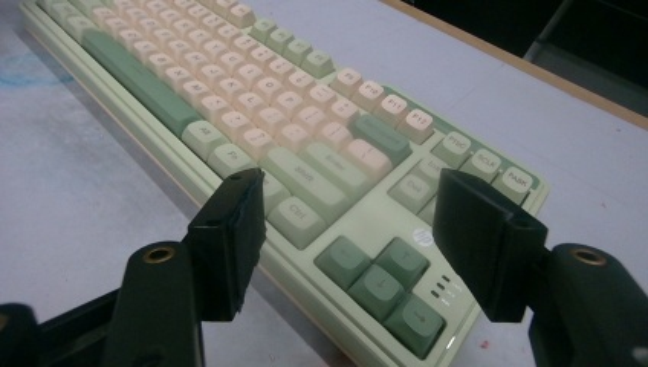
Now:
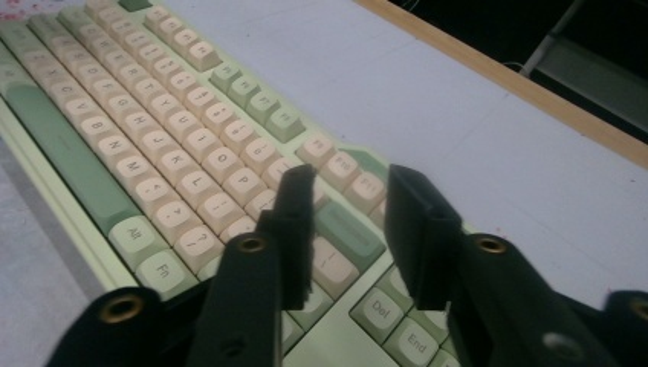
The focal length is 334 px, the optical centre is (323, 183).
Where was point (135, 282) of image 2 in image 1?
[208, 167]
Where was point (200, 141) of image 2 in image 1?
[249, 73]
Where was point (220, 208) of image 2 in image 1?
[273, 117]
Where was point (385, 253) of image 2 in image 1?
[413, 154]
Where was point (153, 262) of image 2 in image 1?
[223, 149]
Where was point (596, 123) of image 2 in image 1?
[585, 91]
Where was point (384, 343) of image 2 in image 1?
[420, 211]
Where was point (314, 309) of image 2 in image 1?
[359, 184]
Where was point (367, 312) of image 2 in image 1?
[403, 188]
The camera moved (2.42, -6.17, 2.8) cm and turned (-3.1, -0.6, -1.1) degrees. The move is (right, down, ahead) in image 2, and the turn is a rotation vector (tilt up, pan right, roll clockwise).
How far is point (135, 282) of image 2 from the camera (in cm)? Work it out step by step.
Match in image 1: (208, 167)
Lens distortion: small
Without the rotation = (208, 167) rotated by (3.1, 0.6, 1.1) degrees = (212, 147)
Disparity in y = 147 - 282 = -135 px
Pixels from centre = 147 - 183 = -36 px
Depth = (focal length * move down - pixels from centre * move ahead) / disparity = (334 * (-6.17) - (-36) * 2.8) / (-135) = (-2060.78 - (-100.8)) / (-135) = -1959.98 / (-135) = 14.5 cm
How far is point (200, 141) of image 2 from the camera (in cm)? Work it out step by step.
Match in image 1: (249, 73)
Lens distortion: small
Without the rotation = (249, 73) rotated by (3.1, 0.6, 1.1) degrees = (254, 51)
Disparity in y = 51 - 141 = -90 px
Pixels from centre = 51 - 183 = -132 px
Depth = (focal length * move down - pixels from centre * move ahead) / disparity = (334 * (-6.17) - (-132) * 2.8) / (-90) = (-2060.78 - (-369.6)) / (-90) = -1691.18 / (-90) = 18.8 cm
